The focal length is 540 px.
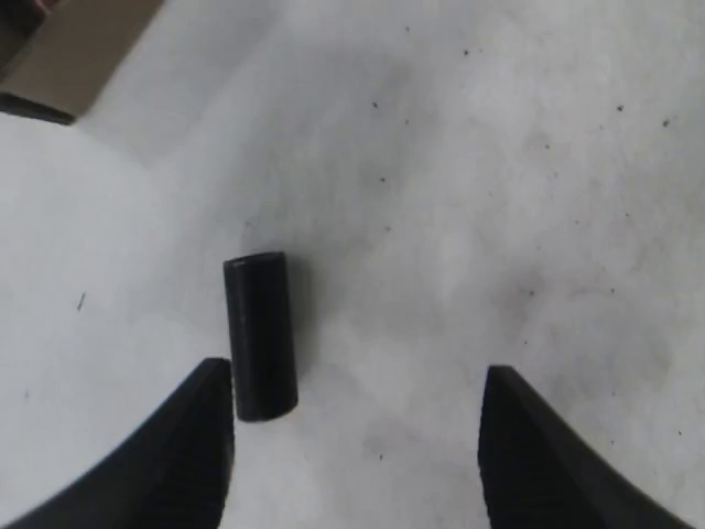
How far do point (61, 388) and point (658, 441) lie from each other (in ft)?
0.58

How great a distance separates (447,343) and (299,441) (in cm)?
5.4

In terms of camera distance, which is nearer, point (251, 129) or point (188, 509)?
point (188, 509)

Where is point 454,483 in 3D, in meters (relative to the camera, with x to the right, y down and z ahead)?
(0.030, 0.073, 0.165)

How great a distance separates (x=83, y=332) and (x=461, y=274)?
0.369ft

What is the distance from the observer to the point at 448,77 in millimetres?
153

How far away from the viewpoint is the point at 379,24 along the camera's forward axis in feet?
0.50

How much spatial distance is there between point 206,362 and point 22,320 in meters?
0.08

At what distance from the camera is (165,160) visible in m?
0.16

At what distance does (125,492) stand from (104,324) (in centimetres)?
9.7

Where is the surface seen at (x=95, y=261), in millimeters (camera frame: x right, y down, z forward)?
(-75, 6, 160)

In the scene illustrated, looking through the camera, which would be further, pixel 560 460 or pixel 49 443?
pixel 49 443

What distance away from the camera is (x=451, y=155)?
0.15 m

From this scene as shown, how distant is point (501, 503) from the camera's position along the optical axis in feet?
0.34

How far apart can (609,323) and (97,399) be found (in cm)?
15.3

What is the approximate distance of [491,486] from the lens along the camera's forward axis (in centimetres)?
11.0

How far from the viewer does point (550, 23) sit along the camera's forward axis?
0.15 m

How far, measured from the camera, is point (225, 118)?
155mm

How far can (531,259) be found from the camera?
157 millimetres

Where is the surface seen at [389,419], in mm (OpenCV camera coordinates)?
(11, 53, 163)

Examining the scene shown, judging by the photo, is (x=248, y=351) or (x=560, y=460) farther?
(x=248, y=351)
